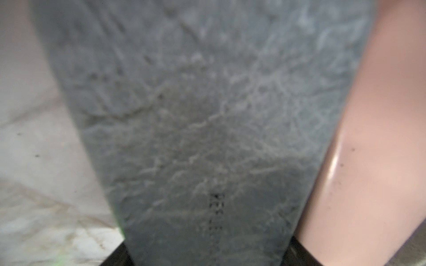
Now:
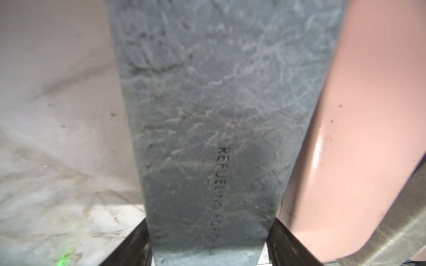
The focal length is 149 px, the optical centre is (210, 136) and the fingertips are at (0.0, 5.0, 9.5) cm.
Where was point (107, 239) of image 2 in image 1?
[94, 264]
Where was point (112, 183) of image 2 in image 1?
[95, 211]
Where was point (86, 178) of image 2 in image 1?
[67, 207]
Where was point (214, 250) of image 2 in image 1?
out of view
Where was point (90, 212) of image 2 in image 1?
[73, 240]
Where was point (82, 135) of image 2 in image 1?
[59, 164]
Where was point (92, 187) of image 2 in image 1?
[74, 216]
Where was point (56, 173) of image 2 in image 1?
[32, 202]
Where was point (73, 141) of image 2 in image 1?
[49, 170]
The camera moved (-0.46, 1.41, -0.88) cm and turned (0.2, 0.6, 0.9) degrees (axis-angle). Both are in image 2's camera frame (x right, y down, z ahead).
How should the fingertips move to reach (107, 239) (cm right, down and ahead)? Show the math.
Same point in image 1: (94, 264)
Lens distortion: small
With the camera's turn undone = (94, 264) rotated by (-0.2, -0.6, -0.9) degrees = (93, 268)
Disparity in y = 268 - 239 = 29 px
Pixels from centre = 268 - 136 = 132 px
Depth = (focal length * move down - pixels from centre * move ahead) / disparity = (149 * 1.41 - 132 * (-0.88)) / 29 = (210.09 - (-116.16)) / 29 = 326.25 / 29 = 11.2 cm
Right of the camera ~ -7.7 cm
Down from the camera ~ 7.2 cm
Offset = (right, down, depth) - fingertips = (-7.7, 7.2, 11.2) - (0.0, 5.0, 9.5) = (-7.7, 2.2, 1.7) cm
Between the fingers? no
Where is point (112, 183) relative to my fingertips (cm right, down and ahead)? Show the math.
Same point in image 1: (95, 211)
Lens distortion: small
With the camera's turn undone = (95, 211) rotated by (-0.2, -0.6, -0.9) degrees = (93, 214)
Disparity in y = 214 - 183 = 31 px
Pixels from centre = 214 - 136 = 78 px
Depth = (focal length * move down - pixels from centre * move ahead) / disparity = (149 * 1.41 - 78 * (-0.88)) / 31 = (210.09 - (-68.64)) / 31 = 278.73 / 31 = 9.0 cm
Right of the camera ~ -5.9 cm
Down from the camera ~ 2.6 cm
Offset = (right, down, depth) - fingertips = (-5.9, 2.6, 9.0) - (0.0, 5.0, 9.5) = (-5.9, -2.4, -0.5) cm
Between the fingers? no
